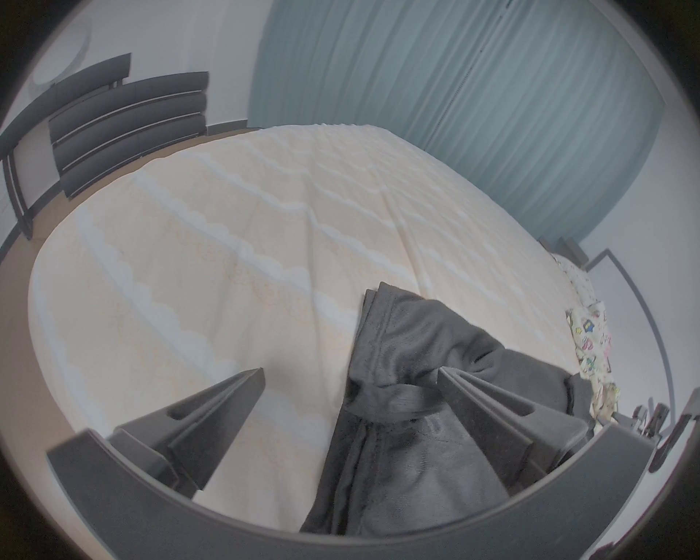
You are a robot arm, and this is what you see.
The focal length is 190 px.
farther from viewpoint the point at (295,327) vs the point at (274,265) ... The point at (274,265)
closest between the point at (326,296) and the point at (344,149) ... The point at (326,296)
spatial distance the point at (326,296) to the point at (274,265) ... 5 centimeters
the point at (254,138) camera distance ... 25 centimeters
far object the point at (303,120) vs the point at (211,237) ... The point at (303,120)
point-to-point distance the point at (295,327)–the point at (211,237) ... 10 centimeters
